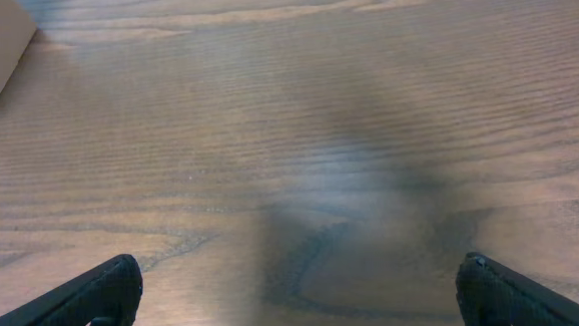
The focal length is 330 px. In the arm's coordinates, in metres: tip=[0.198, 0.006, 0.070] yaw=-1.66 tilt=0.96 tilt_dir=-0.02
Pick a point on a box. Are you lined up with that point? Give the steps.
Box: pixel (6, 25)
Where the gripper would land, going straight down: (312, 309)
Error right in the image ≈ -0.251 m
Error up in the image ≈ 0.215 m
Image right, in the arm's axes = (cos(yaw), sin(yaw)) = (cos(-1.66), sin(-1.66)) = (-0.089, -0.996)
Image up, in the arm's axes = (-sin(yaw), cos(yaw)) = (0.996, -0.089)
Move = error right · image right + error up · image up = -0.251 · (-0.089, -0.996) + 0.215 · (0.996, -0.089) = (0.236, 0.231) m
Goal = tip + move = (0.198, 0.006) + (0.236, 0.231) = (0.434, 0.237) m
Length of the move = √(0.236² + 0.231²) = 0.330 m
Lined up (within 0.02 m)? 0.330 ≥ 0.02, so no
